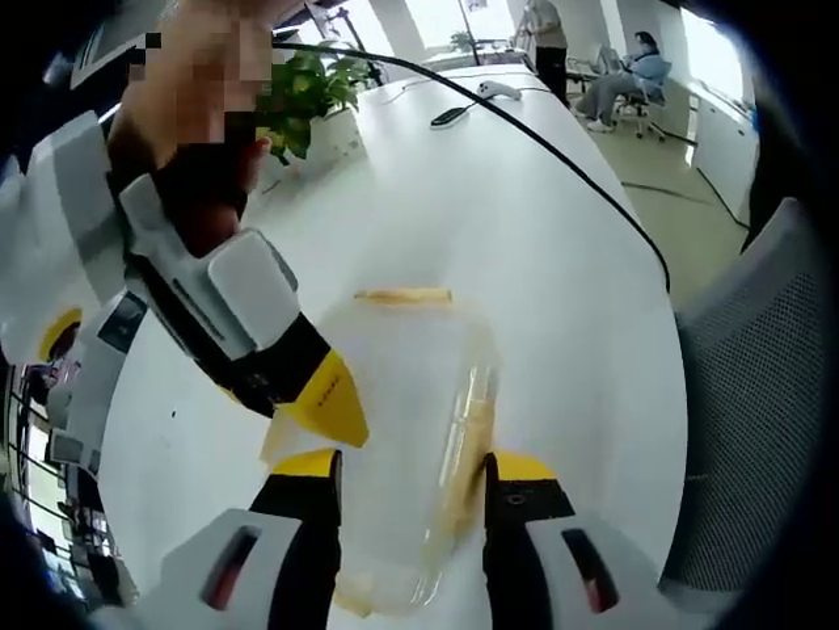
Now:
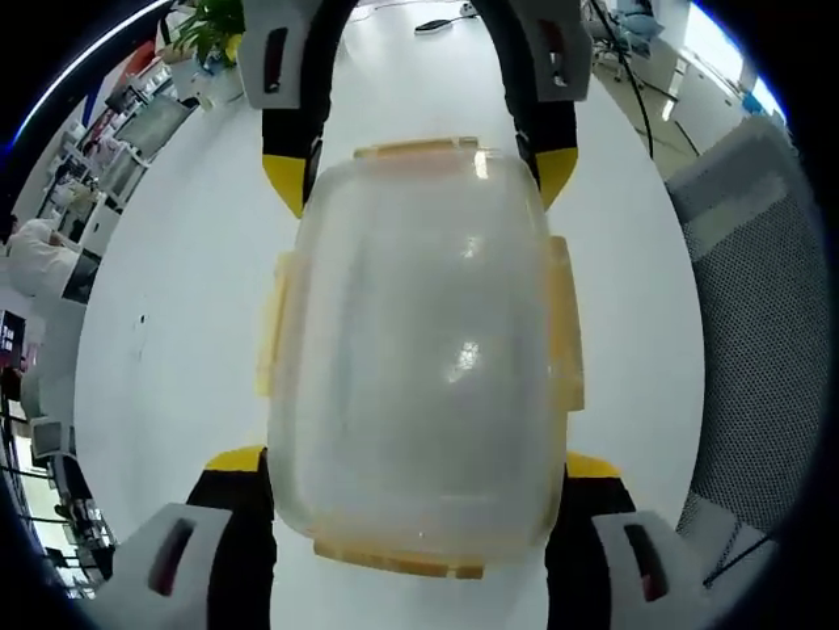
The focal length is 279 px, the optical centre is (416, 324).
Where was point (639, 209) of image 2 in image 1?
[631, 374]
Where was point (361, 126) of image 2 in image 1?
[358, 276]
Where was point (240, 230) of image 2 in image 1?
hidden
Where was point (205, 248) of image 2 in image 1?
hidden
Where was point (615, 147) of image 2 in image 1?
[620, 284]
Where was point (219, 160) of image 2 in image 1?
hidden
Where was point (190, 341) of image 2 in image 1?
[214, 456]
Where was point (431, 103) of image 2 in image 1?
[427, 246]
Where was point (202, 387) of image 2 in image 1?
[222, 496]
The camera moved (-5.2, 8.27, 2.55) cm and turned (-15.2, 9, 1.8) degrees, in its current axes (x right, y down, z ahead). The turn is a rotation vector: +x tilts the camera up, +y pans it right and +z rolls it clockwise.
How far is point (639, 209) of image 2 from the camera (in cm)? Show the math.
Match in image 1: (631, 374)
Lens distortion: too large to triangulate
Depth ≈ 16.1 cm
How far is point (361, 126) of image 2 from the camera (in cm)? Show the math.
Match in image 1: (358, 276)
Lens distortion: too large to triangulate
Depth ≈ 23.3 cm
